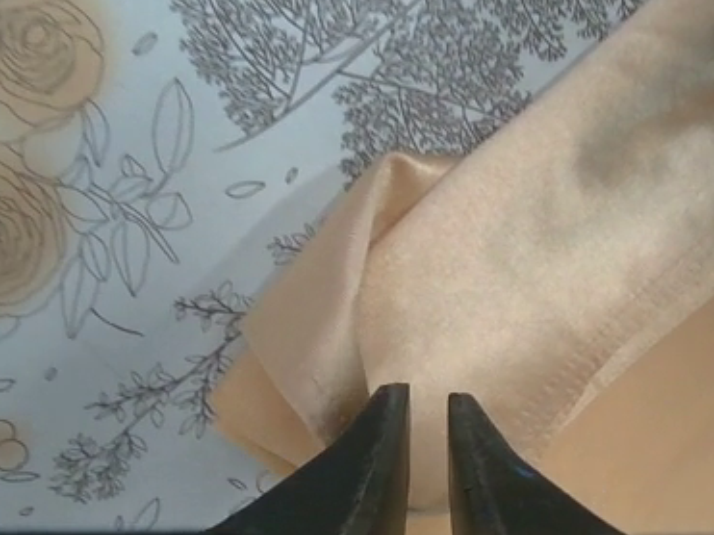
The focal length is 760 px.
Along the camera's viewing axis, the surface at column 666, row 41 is 18.4 centimeters out.
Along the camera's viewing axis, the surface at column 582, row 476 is 21.1 centimeters out.
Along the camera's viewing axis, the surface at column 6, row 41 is 16.7 centimeters out.
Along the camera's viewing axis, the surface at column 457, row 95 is 18.5 centimeters out.
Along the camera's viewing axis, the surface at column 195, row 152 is 17.8 centimeters out.
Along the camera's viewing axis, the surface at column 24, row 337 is 18.0 centimeters out.
